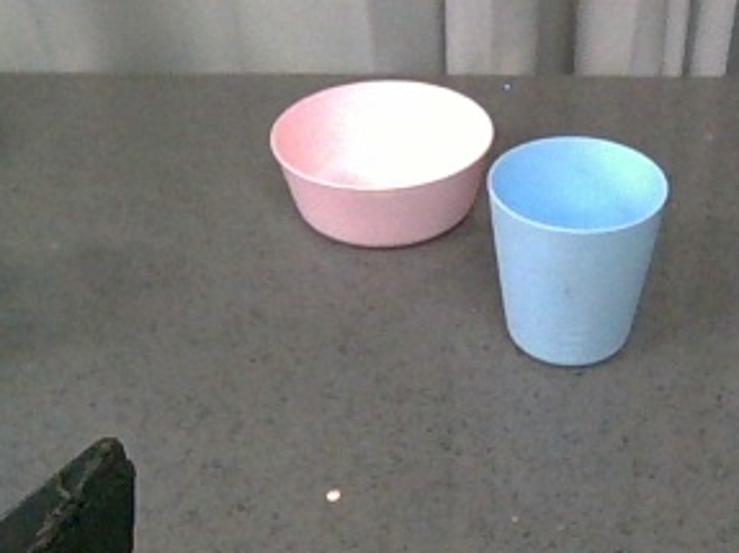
the cup near column 580, row 201 length (millimeters) = 106
object width the cup near column 580, row 201 (millimeters) = 66
the cup near column 580, row 201/the pink bowl near column 379, row 158 closer to camera = cup
